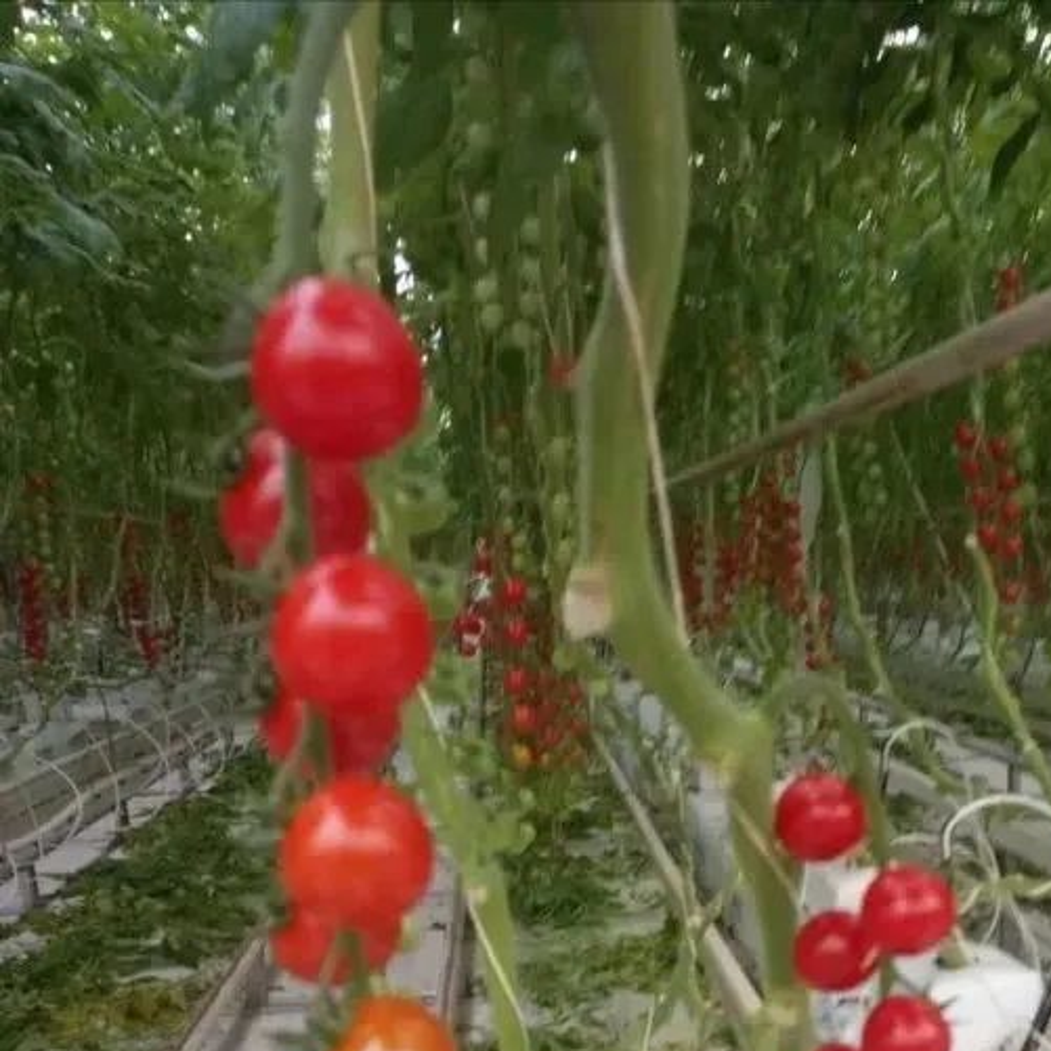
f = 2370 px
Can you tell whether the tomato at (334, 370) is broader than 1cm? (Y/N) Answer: Y
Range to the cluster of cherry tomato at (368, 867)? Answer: Roughly 40.6cm from the viewpoint.
